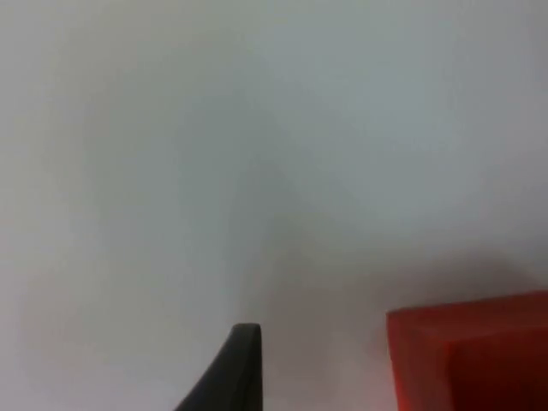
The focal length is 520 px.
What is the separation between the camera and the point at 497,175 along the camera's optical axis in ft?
0.488

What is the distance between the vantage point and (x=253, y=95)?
151 mm

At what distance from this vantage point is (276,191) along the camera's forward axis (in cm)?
14.8

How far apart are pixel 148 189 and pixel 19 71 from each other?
5.1 centimetres

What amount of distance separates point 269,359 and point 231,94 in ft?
0.247

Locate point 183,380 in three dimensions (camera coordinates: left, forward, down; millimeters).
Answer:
(25, 142, 45)

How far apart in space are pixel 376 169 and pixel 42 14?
0.107m

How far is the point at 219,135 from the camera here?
0.492 ft

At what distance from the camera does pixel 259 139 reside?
150mm

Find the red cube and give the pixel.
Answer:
(471, 351)

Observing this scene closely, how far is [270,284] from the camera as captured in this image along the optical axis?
5.72 inches

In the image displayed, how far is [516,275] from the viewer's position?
0.478 ft

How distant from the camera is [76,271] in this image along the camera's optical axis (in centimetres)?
14.6

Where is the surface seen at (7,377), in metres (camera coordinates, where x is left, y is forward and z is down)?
(0.073, 0.142, 0.044)

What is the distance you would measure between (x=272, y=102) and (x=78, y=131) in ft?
0.183
